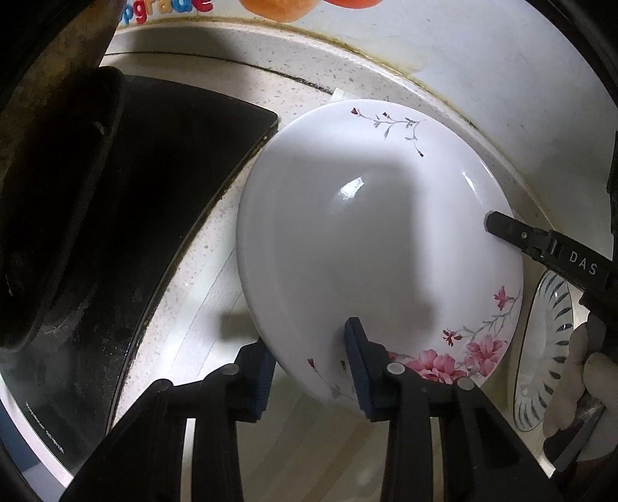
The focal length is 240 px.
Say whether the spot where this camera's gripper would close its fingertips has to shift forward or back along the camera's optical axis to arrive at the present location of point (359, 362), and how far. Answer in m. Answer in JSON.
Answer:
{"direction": "back", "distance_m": 0.048}

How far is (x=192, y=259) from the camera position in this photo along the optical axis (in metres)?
0.126

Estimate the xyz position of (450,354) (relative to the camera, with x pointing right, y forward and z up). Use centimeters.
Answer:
(9.2, 12.4, -6.2)

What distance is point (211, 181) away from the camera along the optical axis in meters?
0.133

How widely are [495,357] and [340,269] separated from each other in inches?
5.08

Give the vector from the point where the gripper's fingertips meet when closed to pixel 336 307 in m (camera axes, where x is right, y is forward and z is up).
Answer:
(0.015, -0.007, 0.009)

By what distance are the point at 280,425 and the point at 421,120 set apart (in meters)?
0.233

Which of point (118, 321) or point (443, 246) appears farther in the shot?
point (443, 246)

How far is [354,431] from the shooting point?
0.122 meters

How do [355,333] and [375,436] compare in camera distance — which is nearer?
[355,333]

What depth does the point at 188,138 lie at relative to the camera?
13.5 centimetres

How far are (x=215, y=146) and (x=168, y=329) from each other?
0.122 metres

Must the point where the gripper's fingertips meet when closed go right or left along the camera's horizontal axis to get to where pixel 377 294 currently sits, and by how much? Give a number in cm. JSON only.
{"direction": "right", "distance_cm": 4.1}

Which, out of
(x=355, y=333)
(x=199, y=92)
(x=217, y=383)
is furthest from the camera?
(x=199, y=92)

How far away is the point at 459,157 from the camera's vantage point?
137 millimetres

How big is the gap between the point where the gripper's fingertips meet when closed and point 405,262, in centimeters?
7.0

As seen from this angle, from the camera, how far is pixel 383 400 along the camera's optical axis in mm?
64

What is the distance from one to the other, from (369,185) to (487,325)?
0.429ft

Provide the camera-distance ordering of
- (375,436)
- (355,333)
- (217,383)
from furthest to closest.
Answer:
(375,436) → (355,333) → (217,383)

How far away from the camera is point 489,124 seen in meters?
0.142

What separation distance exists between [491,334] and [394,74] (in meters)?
0.222

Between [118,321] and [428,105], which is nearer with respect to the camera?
[118,321]

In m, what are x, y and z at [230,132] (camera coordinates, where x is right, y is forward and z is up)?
(-0.056, 0.142, 0.090)

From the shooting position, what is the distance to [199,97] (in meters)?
0.143

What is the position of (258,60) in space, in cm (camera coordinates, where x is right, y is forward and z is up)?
(-5.2, 17.2, 20.5)

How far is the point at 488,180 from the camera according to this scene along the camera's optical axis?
0.439 ft

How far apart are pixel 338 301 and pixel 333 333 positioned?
18 mm
